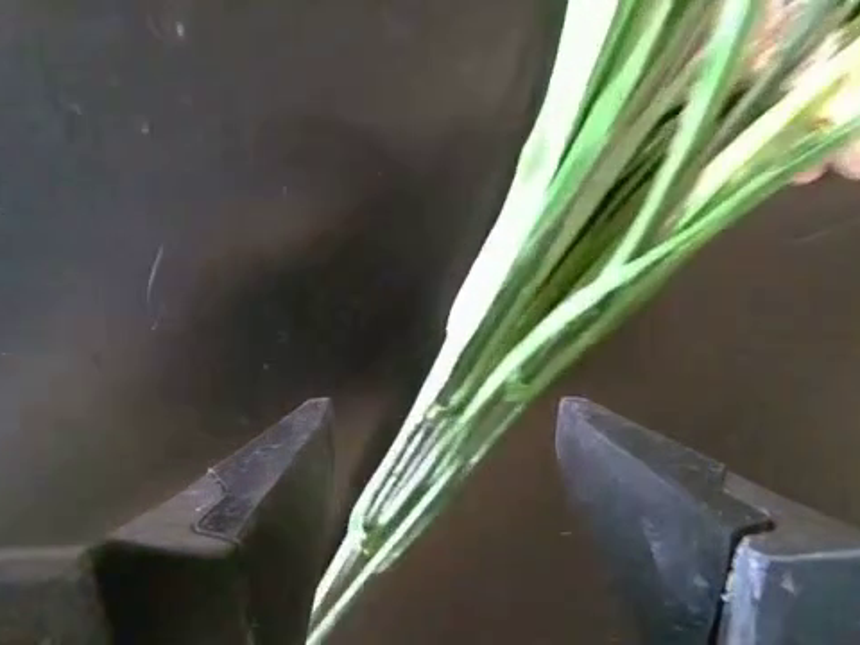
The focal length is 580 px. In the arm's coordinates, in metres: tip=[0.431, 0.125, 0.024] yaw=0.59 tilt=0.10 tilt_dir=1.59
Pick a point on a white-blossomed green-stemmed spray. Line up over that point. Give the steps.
White-blossomed green-stemmed spray: at (717, 97)
Going straight down, the gripper lands at: (445, 383)
Offset right in the picture ≈ 0.053 m
Offset up in the picture ≈ 0.060 m
Picture right, in the arm's axes = (cos(yaw), sin(yaw)) = (cos(0.59), sin(0.59)) = (0.831, 0.556)
Picture up, in the arm's axes = (-sin(yaw), cos(yaw)) = (-0.556, 0.831)
Move = offset right × picture right + offset up × picture up = 0.053 × (0.831, 0.556) + 0.060 × (-0.556, 0.831) = (0.011, 0.079) m
Target = tip + move = (0.431, 0.125) + (0.011, 0.079) = (0.442, 0.204) m
Length of the move = √(0.011² + 0.079²) = 0.080 m
Lined up before the move (within 0.02 m)? 0.080 ≥ 0.02, so no
